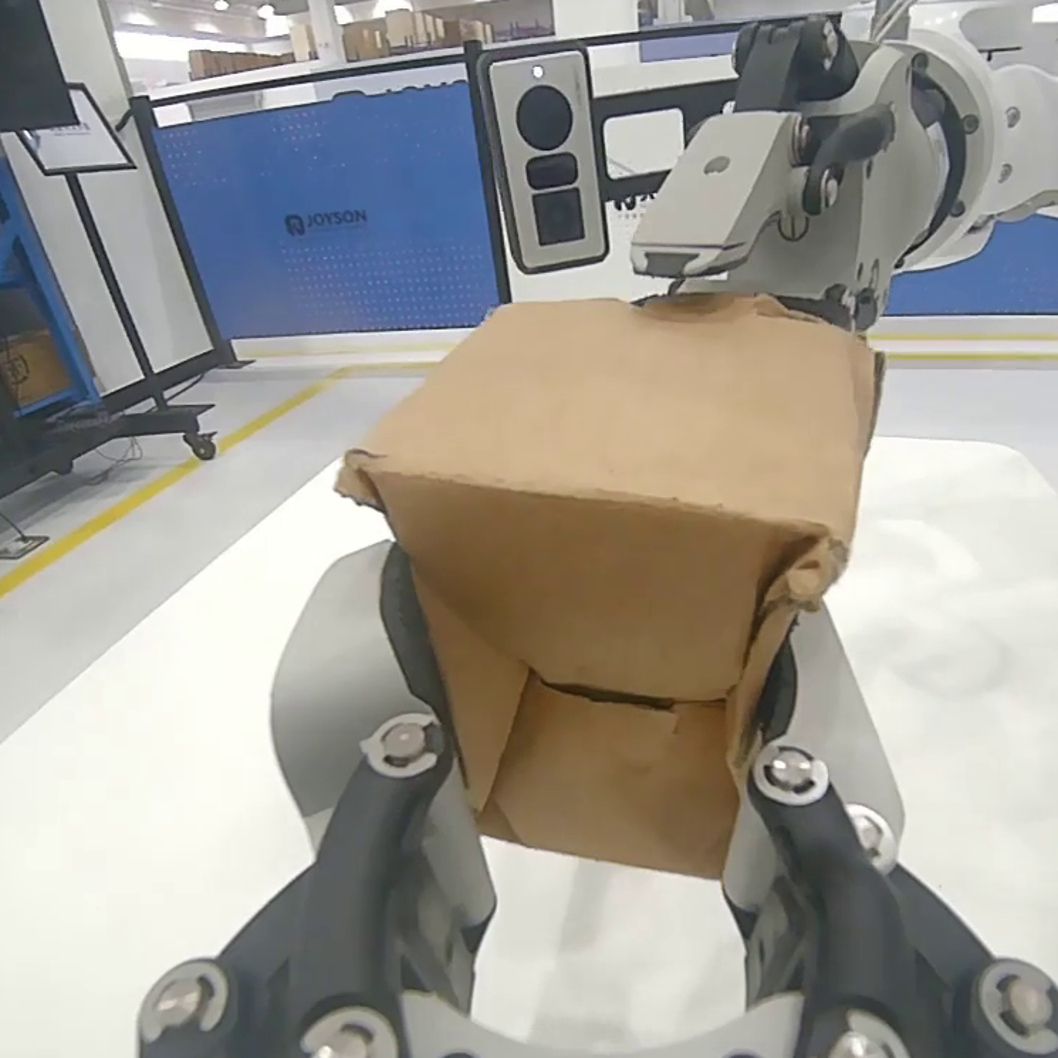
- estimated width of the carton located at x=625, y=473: 6.9 centimeters
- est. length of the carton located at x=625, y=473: 11.2 centimeters
